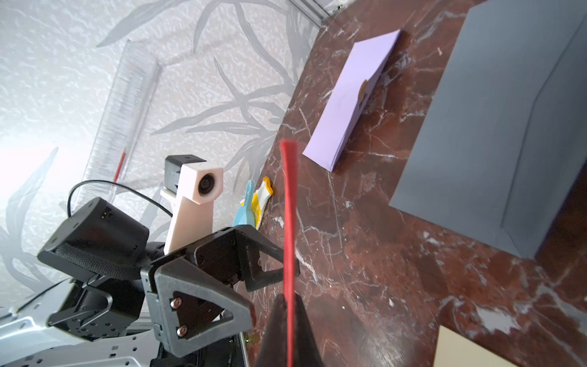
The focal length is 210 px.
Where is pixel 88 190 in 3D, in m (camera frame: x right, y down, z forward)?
(-0.510, 0.013, 0.529)

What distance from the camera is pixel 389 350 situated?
19.8 cm

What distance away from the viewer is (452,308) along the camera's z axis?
168 mm

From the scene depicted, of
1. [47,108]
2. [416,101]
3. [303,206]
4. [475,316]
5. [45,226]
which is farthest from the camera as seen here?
[45,226]

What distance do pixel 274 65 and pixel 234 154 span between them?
27.3 centimetres

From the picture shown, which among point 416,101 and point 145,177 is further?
point 145,177

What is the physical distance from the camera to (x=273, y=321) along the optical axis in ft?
0.248

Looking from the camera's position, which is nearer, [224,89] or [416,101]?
[416,101]

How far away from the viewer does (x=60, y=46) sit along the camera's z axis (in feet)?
1.437

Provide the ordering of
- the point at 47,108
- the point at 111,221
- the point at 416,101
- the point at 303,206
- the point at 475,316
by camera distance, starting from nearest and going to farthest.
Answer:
the point at 475,316 → the point at 111,221 → the point at 416,101 → the point at 303,206 → the point at 47,108

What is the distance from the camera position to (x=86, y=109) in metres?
0.484

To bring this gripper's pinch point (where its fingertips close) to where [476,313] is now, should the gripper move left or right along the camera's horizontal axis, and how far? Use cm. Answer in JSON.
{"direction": "right", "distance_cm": 14.4}

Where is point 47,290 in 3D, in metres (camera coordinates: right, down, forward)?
(-0.312, 0.129, 0.269)

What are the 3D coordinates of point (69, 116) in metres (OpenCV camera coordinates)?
(-0.504, -0.149, 0.477)

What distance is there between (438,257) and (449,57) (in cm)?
20.5

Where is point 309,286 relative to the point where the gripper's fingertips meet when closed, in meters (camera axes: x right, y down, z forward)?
(0.034, 0.094, 0.218)

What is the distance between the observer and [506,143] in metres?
0.169

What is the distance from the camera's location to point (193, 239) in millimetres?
207

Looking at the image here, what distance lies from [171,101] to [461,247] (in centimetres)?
63.5

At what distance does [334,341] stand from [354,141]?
0.843ft

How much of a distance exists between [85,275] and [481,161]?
39.1 cm

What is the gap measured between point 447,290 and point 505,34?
0.226m

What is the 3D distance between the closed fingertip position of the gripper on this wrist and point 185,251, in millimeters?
138

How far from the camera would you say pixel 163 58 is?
0.508 metres

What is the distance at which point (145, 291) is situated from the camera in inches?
6.66

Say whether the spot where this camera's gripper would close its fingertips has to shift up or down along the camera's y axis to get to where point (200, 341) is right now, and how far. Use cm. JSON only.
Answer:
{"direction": "down", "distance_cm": 5.8}

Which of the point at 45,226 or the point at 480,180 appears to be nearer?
the point at 480,180
